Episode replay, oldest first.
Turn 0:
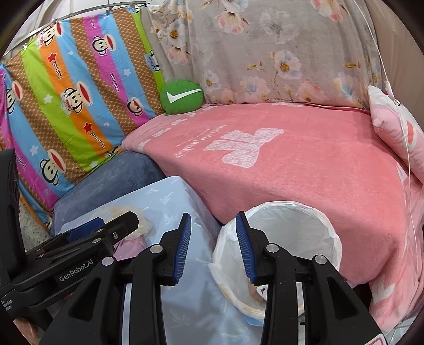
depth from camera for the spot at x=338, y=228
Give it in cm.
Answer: 26.7
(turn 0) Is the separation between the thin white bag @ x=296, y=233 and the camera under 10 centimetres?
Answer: no
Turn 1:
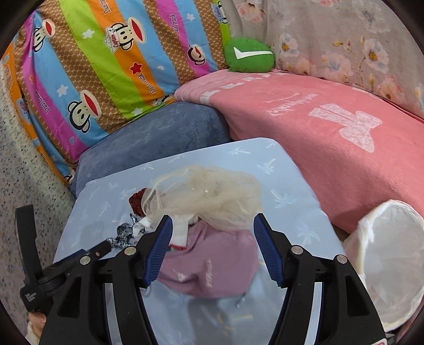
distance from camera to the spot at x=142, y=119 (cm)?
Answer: 82.5
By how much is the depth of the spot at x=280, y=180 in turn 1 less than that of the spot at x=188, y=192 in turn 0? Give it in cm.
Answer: 20.5
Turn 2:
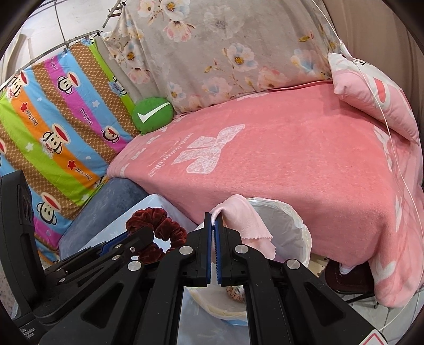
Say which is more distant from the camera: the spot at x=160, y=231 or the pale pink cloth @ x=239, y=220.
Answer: spot at x=160, y=231
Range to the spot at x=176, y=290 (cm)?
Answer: 5.3
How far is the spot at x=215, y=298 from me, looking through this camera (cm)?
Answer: 22.9
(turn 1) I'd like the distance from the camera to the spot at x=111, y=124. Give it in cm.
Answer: 75.5
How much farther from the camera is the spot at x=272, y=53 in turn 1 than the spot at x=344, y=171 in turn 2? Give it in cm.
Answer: 58.9
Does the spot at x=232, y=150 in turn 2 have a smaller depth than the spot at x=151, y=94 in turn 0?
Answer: yes
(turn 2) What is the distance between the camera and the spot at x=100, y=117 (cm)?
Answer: 95.6
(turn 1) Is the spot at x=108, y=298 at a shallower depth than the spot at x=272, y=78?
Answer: yes
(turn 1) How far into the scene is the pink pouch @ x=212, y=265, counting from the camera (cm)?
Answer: 17.0
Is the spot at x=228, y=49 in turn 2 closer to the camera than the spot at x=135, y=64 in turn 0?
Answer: yes
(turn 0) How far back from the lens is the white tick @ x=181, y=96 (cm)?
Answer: 115.6
